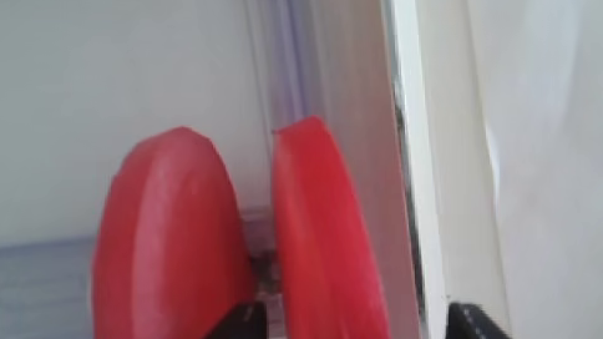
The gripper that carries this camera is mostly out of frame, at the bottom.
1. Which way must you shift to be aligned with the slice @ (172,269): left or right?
Left.
